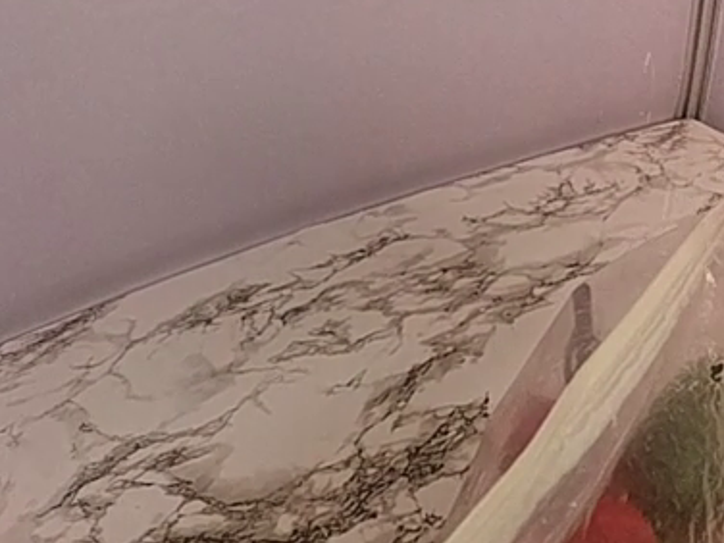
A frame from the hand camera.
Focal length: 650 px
[request] depth from camera for the surface at (389, 79)
(in centimeters) Number only.
[reply] 63.5
[request] Quick one: the surface at (480, 376) or the surface at (432, 112), which is farther out from the camera?
[reply] surface at (432, 112)
[request] Guess how far the surface at (233, 185) is from the lens. (in centimeters) Number only.
[reply] 60.6
